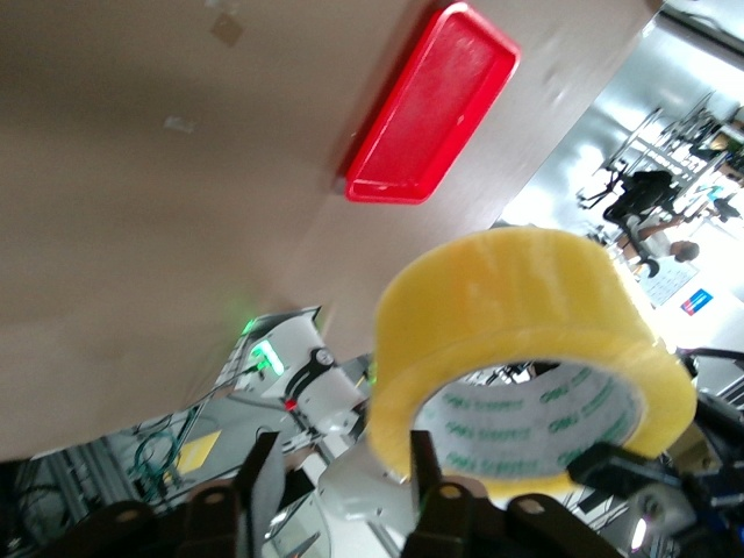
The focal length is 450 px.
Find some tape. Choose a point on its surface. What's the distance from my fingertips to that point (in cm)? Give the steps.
Where the fingertips would meet: pixel (347, 454), depth ≈ 16.4 cm
Tape: pixel (500, 297), depth ≈ 18.5 cm
Ahead = object depth - fingertip depth = 18.5 - 16.4 = 2.1 cm
Right of the fingertips ≈ 6.1 cm
Down from the fingertips ≈ -5.7 cm
Distance = √(ahead² + right² + down²) = √(2.1² + 6.1² + (-5.7)²) = 8.6 cm
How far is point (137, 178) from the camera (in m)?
0.52
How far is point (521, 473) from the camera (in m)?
0.27
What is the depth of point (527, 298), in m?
0.18
